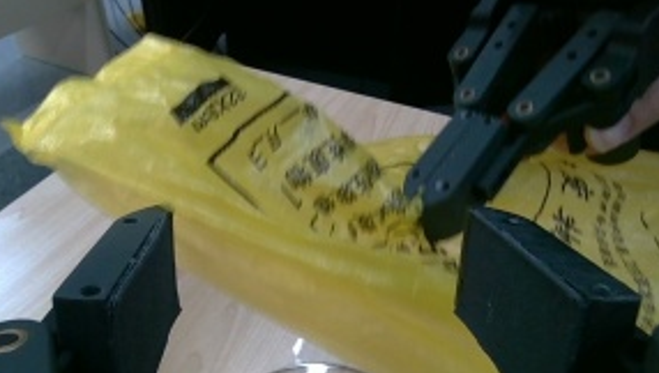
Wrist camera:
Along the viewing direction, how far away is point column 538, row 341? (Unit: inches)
3 inches.
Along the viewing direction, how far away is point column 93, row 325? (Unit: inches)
3 inches.
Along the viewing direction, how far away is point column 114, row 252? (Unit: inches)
3 inches.
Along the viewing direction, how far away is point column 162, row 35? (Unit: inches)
62 inches.
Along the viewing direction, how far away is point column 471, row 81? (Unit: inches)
7 inches.
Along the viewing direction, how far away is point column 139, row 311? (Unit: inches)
3 inches.
